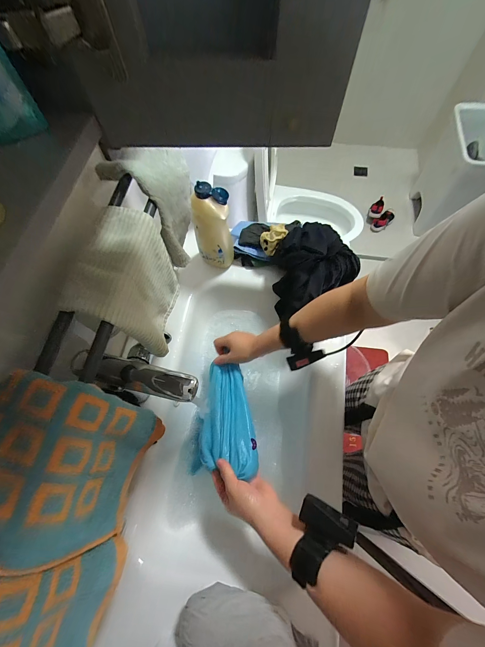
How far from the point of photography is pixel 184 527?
1.454 ft

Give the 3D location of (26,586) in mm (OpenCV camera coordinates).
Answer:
(-185, 225, 189)

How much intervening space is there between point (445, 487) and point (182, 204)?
0.499m

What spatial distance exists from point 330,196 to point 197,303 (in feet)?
3.033

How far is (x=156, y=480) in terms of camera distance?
1.582 ft

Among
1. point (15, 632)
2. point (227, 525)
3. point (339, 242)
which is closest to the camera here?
point (15, 632)

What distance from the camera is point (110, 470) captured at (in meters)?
0.281

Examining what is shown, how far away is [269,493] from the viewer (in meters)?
0.377

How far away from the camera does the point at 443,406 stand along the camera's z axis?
9.60 inches

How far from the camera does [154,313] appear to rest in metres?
0.391

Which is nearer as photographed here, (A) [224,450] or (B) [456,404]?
(B) [456,404]

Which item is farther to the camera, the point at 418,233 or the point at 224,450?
the point at 418,233

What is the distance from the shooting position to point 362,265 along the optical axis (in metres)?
1.453

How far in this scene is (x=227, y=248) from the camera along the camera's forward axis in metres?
0.576

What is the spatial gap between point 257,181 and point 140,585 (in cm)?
109.7

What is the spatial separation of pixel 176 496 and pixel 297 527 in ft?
0.906

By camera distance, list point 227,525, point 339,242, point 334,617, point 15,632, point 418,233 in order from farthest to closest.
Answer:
point 418,233 → point 339,242 → point 227,525 → point 334,617 → point 15,632

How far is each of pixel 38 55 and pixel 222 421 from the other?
48.2 cm

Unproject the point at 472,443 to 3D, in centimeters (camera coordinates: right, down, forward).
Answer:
(20.2, 10.7, 21.4)

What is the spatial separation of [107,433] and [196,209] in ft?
1.384

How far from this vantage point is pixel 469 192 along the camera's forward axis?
1.236 metres

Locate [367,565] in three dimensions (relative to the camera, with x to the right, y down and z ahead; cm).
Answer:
(14.6, 28.7, 26.8)

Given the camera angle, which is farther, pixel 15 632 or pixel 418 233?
pixel 418 233
